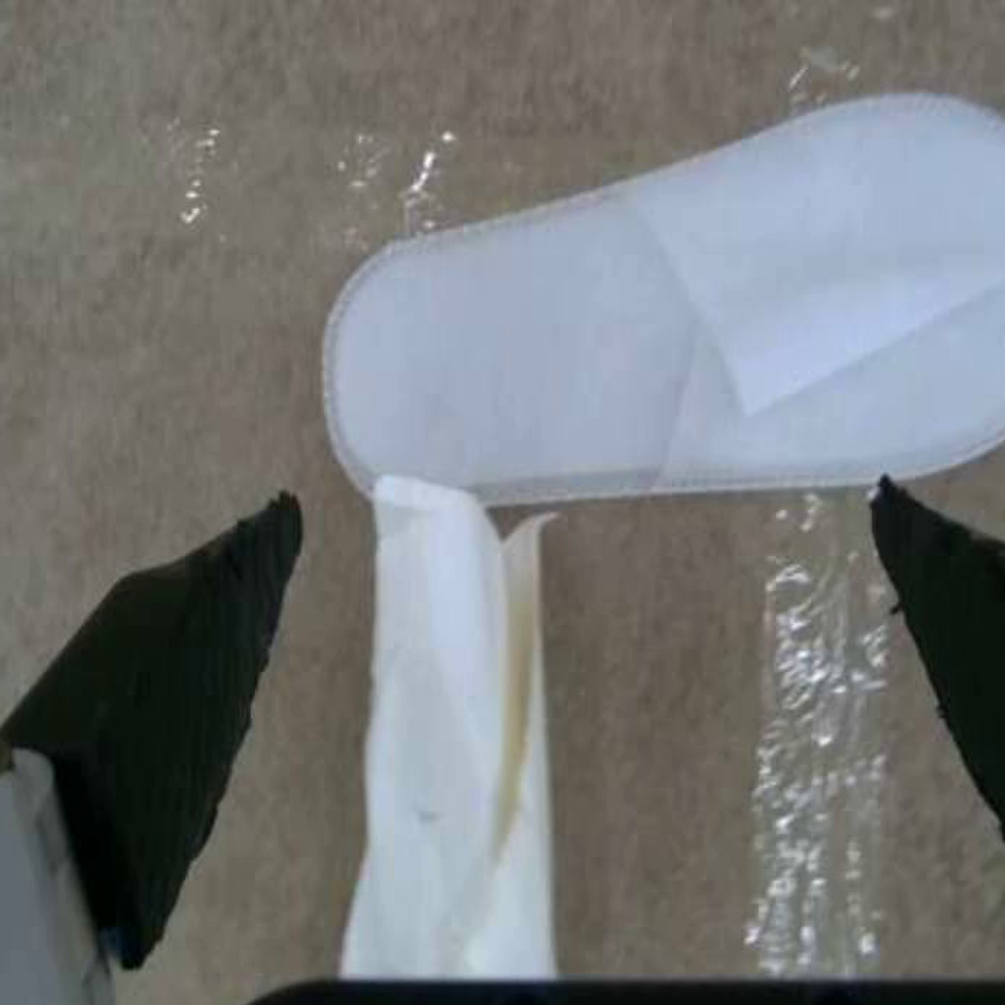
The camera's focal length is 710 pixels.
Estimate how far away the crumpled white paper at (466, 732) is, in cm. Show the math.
Actual span ≈ 5.5 cm
Edges: (368, 726), (546, 738)
Span in pixels = √((546 - 368)² + (738 - 726)²) = 178 px
Depth = focal length · actual span / span in pixels = 710 · 5.5 / 178 = 21.9 cm
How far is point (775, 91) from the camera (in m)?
0.28
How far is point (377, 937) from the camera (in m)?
0.21
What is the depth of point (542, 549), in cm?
26.4
